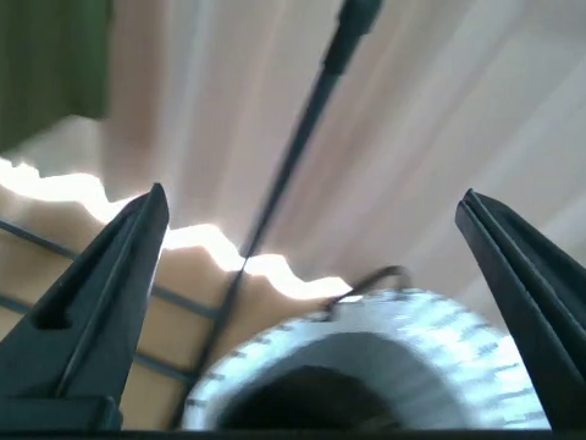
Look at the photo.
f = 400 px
Question: Taking depth into account, what's the distance between point (136, 28) and point (45, 269)? (in cm)
Answer: My estimate is 50.6 cm.

Question: Taking depth into account, what's the distance between point (507, 252) and point (415, 380)? (in cm)
Answer: My estimate is 61.7 cm.

Question: Taking depth into account, what's the distance between point (256, 279) and point (515, 231)? (in cm)
Answer: My estimate is 89.3 cm.

Question: How far does the camera sit from point (217, 278)? (in cm)
Answer: It's 92.0 cm away.

Question: How much further away from here is point (45, 269) than point (507, 252)? (in cm)
Answer: Depth difference is 68.0 cm.

Question: whether point (515, 231) is farther from the viewer than point (256, 279)
Answer: No

Question: what depth is point (415, 380) at
(in cm)
Answer: Maybe 65.5 cm.

Question: If I'm looking through this camera, how far away is point (136, 28)? (in cm)
Answer: About 63.1 cm from the camera.

